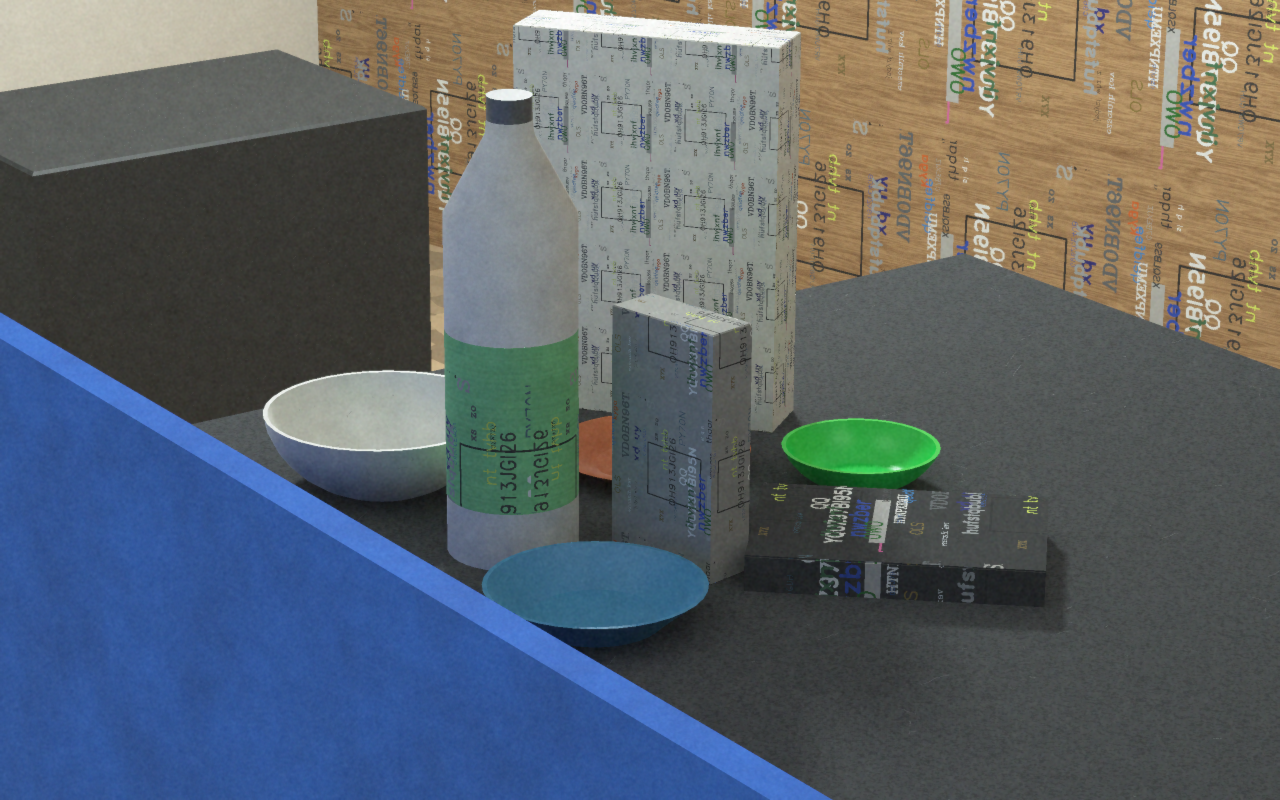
How far is the book at [898, 544] from where the picture was taken in m? Number only. 2.17
What depth would a depth sensor at the camera report for the spot at [809, 432] in m? Number only. 2.38
Depth estimate for the box at [674, 176], please. In m, please. Number only. 2.41
How far away does the bottle at [510, 345] sit from the point where this was shot in m? Number only. 2.14
Tell me the distance between the camera and the spot at [437, 278]. In m, please. Number only. 5.87
From the camera's point of view, is the bowl at [860, 452] or the spot at [416, 364] farther away? spot at [416, 364]
Relative to the camera, is the spot at [793, 499] nearer than the spot at [342, 161]? Answer yes or no. yes
Checking: how far is the spot at [650, 492] from my camera right now in m? Number only. 2.19
